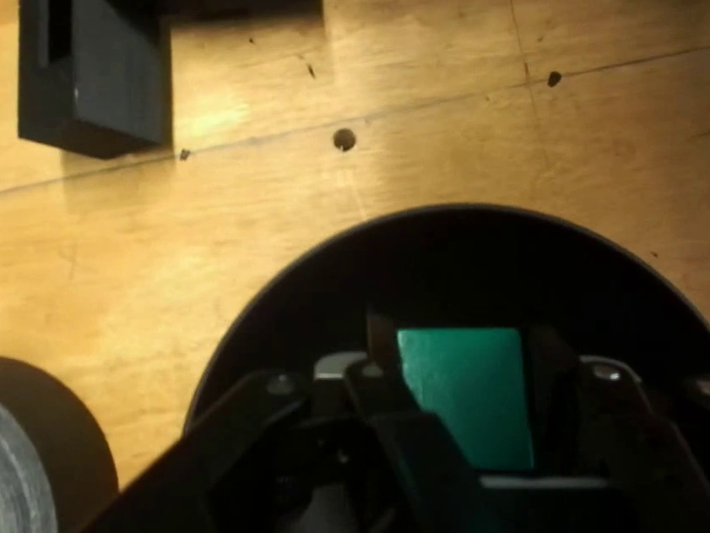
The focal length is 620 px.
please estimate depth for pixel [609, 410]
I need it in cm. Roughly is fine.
11 cm

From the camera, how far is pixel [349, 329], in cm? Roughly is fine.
21 cm

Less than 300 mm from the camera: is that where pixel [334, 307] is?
yes

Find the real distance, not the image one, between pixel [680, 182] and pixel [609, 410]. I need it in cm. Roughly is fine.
18 cm

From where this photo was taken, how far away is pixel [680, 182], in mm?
250 mm

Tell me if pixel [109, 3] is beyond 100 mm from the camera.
yes

